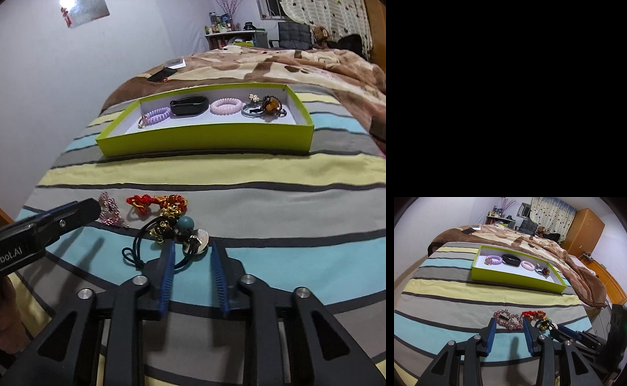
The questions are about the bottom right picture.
From this vantage point, how far off is the spot at pixel 506,358? Use a full sentence.
The spot at pixel 506,358 sits 0.106 metres from the camera.
Out of the green tray near 510,278 and the spot at pixel 568,261, which one is the farther away? Use a full sentence.
Of the pair the green tray near 510,278 and the spot at pixel 568,261, the one farther out is the spot at pixel 568,261.
What distance separates the striped bed cover near 437,301 from the camera? Use a full sentence.
From the viewpoint of this photo, the striped bed cover near 437,301 is 0.125 metres away.
Depth estimate for the spot at pixel 514,327, please. Use a full sentence.
The distance from the camera to the spot at pixel 514,327 is 0.143 metres.
Tell me if the spot at pixel 550,299 is beyond 0.14 metres from the camera. Reply YES or NO.
YES.
Give me the depth of the spot at pixel 546,241. Use a full sentence.
The spot at pixel 546,241 lies at roughly 1.153 metres from the camera.
I need to know which is nearer the camera, the spot at pixel 483,354 or the spot at pixel 561,332. Use a full sentence.
Of the spot at pixel 483,354 and the spot at pixel 561,332, the camera is closer to the spot at pixel 483,354.
distance from the striped bed cover near 437,301 to the green tray near 510,278? Use a full sentence.
Taking depth into account, the striped bed cover near 437,301 and the green tray near 510,278 are 0.159 metres apart.
